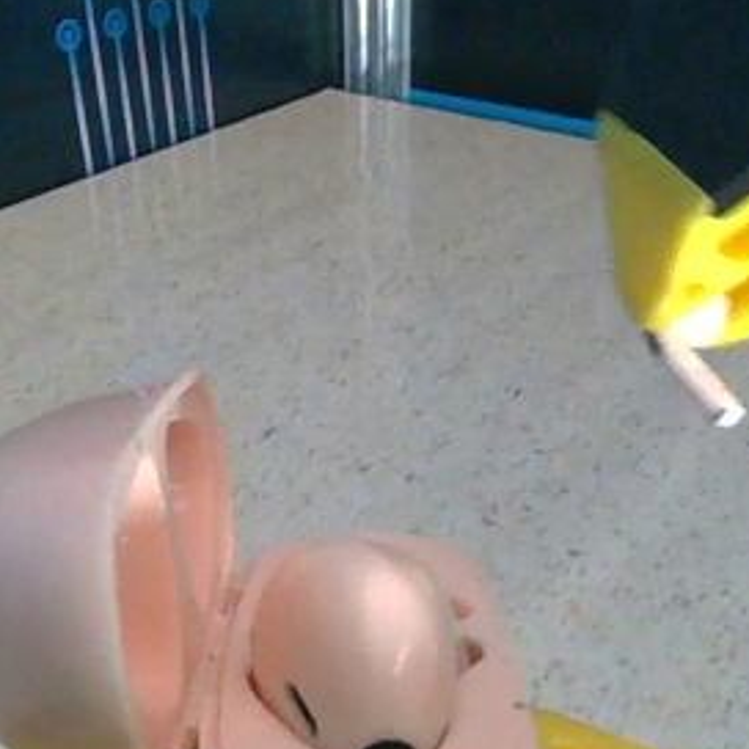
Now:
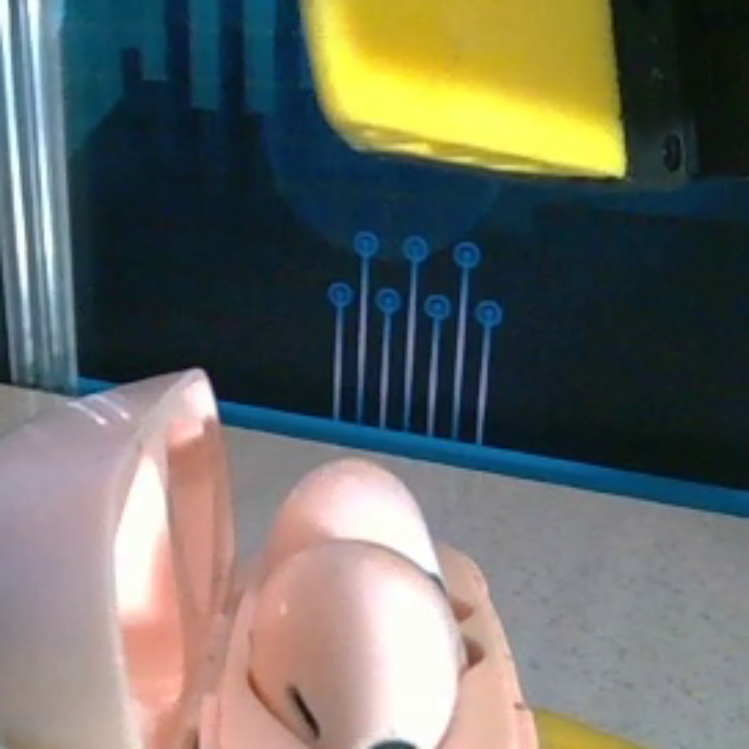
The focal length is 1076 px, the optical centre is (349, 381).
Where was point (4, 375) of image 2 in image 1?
[338, 80]
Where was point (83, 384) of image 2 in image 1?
[414, 96]
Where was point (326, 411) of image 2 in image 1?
hidden
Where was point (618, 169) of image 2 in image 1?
moved
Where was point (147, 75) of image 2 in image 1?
out of view
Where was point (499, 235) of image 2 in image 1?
out of view
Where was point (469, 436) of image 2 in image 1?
out of view
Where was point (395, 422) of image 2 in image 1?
hidden
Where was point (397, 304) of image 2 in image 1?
out of view
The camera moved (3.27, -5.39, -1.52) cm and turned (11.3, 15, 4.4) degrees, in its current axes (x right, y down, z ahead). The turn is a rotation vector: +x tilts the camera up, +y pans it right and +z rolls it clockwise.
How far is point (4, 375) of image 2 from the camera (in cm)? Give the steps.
Match in image 1: (338, 80)
Lens distortion: small
Corrected for the turn = (338, 80) rotated by (-11.3, -15, -4.4) degrees = (38, 306)
Parallax in y = 306 - 375 = -69 px
Pixels from centre = 306 - 381 = -75 px
Depth = (focal length · move down - pixels from centre · move ahead) / parallax = (1076 · (-5.39) - (-75) · (-1.52)) / (-69) = (-5799.64 - 114) / (-69) = -5913.64 / (-69) = 85.7 cm
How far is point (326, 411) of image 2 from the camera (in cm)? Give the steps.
Match in image 1: hidden, so can't triangulate
Depth ≈ 80.7 cm
